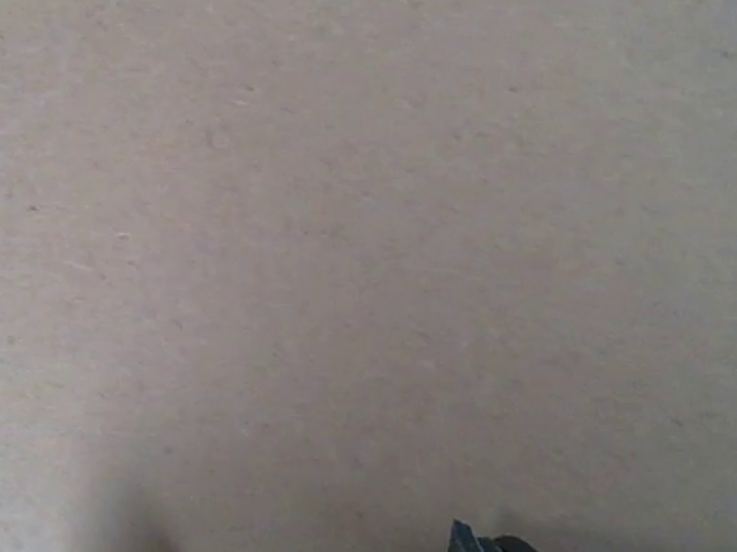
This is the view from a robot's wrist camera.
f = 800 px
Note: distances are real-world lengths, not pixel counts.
how far between pixel 430,338 and pixel 155,377
Roughly is fine. 39mm
How far away does pixel 155,377 sit from the point where this was shot? Roughly is fine. 112mm
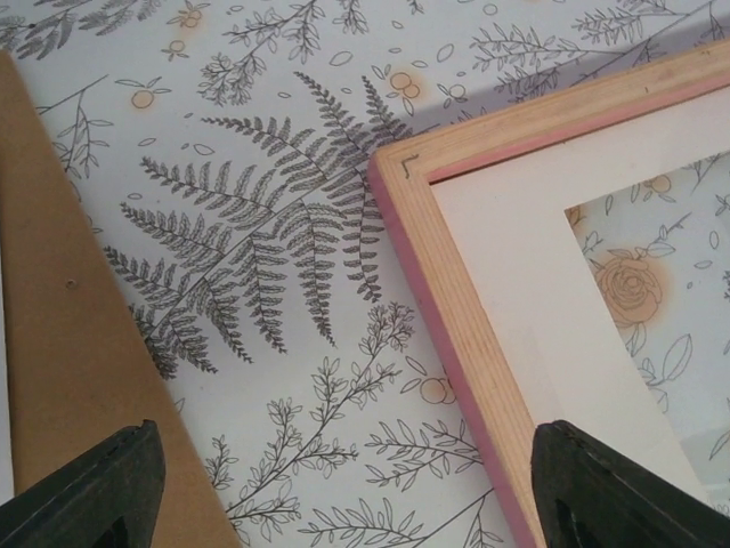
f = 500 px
how far between pixel 147,394 and pixel 419,114
Roughly is fine. 150mm
How far away does pixel 379,430 sit from the point where this was shot? Roughly is fine. 175mm
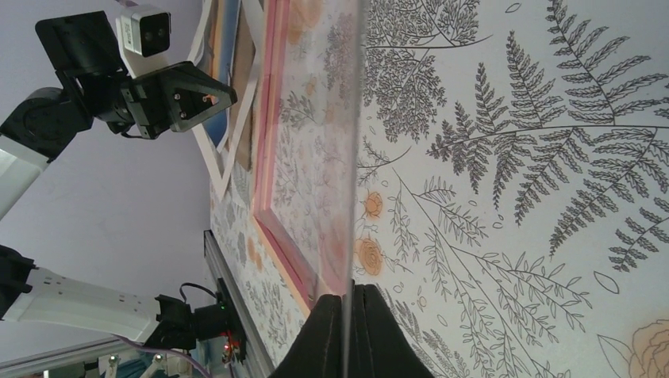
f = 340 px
how far between pixel 397,300 and pixel 205,176
Roughly is fine. 754mm
How far away does pixel 503,120 sit from the point where this was shot? Roughly is fine. 153mm
